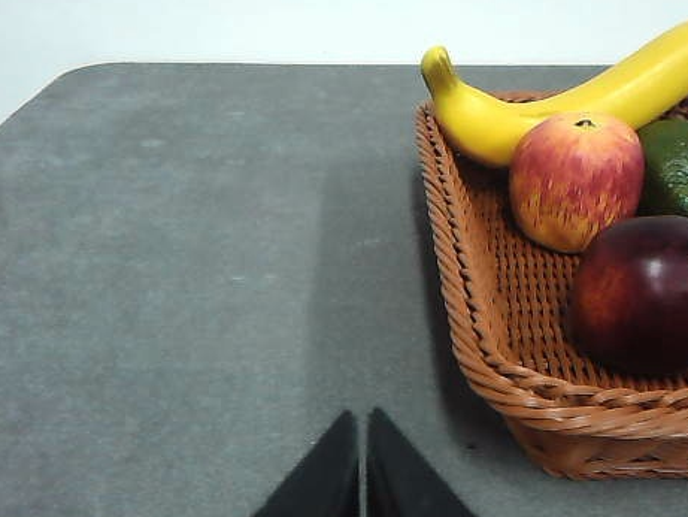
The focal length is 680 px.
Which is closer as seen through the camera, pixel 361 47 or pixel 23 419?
pixel 23 419

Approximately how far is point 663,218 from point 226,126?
0.376 meters

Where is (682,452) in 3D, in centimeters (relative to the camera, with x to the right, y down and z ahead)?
(11.7, 6.7, 23.2)

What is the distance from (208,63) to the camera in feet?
2.328

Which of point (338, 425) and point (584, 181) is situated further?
point (584, 181)

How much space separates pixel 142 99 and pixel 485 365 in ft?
1.620

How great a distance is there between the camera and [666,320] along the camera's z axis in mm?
261

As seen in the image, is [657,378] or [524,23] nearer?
[657,378]

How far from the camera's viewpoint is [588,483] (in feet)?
0.829

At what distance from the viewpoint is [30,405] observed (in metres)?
0.291

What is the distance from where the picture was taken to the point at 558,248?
1.197ft

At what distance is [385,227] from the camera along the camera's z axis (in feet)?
1.371

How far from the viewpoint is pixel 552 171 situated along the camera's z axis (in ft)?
1.123

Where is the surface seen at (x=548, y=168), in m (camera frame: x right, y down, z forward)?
(0.104, -0.046, 0.344)

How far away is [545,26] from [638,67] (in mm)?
320

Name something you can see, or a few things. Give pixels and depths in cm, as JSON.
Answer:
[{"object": "wicker basket", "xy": [591, 408], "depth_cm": 20.3}]

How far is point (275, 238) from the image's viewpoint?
408 millimetres
